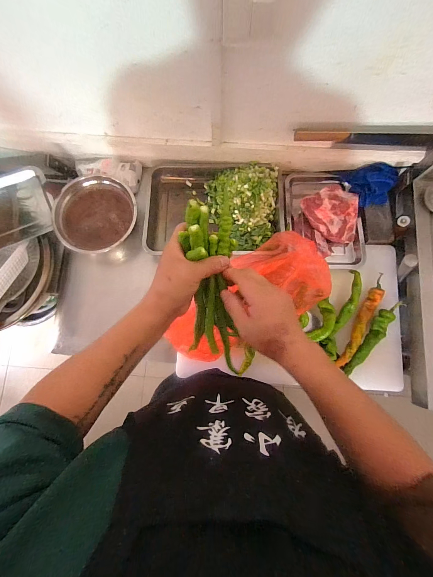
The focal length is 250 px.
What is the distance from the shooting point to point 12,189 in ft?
2.808

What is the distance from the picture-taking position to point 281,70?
0.490 meters

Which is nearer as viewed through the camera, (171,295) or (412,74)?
(171,295)

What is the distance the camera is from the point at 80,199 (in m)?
0.738

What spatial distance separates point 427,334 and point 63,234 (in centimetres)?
100.2

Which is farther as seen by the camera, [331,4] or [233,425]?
[331,4]

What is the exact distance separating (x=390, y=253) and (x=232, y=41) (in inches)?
24.45

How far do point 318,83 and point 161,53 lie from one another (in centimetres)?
30.7

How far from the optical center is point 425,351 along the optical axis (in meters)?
0.630

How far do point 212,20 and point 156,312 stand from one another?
46.5cm

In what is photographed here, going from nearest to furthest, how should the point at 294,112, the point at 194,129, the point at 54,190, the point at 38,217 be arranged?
the point at 294,112, the point at 194,129, the point at 54,190, the point at 38,217

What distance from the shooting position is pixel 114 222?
2.481 ft

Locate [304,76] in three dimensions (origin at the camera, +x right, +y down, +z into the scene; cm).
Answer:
(17.2, -41.4, 49.7)

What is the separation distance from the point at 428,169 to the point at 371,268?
0.948ft

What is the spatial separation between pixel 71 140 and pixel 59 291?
16.89 inches

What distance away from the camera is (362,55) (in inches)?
18.07

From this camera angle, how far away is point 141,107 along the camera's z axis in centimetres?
60.2

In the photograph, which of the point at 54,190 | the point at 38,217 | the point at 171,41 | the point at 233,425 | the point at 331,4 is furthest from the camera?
the point at 38,217

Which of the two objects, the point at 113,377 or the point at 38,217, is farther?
the point at 38,217

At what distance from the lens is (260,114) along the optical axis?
59.6 centimetres

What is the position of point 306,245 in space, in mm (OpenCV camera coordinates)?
(213, -101, 605)

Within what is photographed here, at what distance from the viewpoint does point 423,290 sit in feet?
2.158

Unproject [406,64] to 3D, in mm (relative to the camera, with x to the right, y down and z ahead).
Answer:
(351, -414, 470)
